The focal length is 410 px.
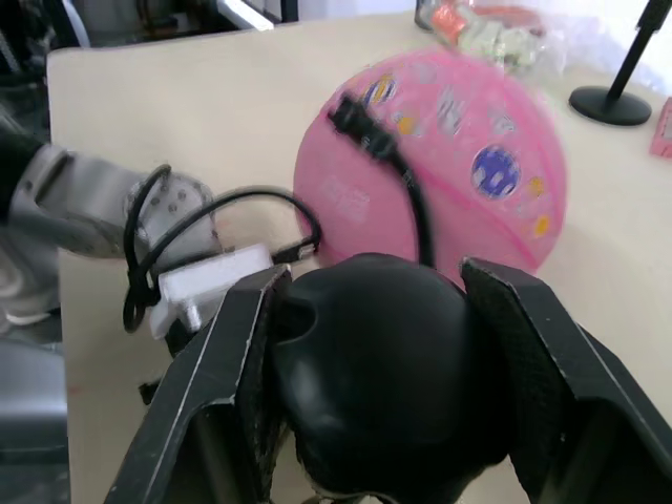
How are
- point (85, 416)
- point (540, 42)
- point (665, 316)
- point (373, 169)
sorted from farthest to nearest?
point (540, 42)
point (665, 316)
point (85, 416)
point (373, 169)

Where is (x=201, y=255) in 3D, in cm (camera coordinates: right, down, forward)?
(-8.4, 0.5, 25.2)

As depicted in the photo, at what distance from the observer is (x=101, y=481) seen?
221 mm

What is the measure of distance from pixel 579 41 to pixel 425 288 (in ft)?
2.12

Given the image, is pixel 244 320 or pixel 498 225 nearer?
pixel 244 320

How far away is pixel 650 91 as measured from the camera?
23.27 inches

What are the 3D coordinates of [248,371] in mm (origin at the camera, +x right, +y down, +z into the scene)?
(-14, 19, 63)

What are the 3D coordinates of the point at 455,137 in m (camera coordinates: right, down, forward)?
(0.056, -0.052, 0.195)

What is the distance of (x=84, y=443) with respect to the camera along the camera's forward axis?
0.768 feet

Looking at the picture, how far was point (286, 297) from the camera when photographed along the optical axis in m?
0.08

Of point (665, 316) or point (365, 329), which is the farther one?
point (665, 316)

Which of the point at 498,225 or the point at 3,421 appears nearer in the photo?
the point at 498,225

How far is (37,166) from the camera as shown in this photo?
242mm

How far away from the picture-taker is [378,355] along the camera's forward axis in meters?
0.07

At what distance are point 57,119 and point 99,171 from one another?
1.099 feet

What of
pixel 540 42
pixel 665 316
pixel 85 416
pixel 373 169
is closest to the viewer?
pixel 373 169

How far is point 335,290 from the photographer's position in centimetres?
7.8

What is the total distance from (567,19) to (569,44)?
69 mm

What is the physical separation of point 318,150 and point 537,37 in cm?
52.7

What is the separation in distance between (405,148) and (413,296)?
13.1 cm

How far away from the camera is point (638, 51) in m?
0.49

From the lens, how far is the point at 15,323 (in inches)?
41.76

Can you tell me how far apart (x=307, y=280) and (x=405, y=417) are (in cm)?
3.2
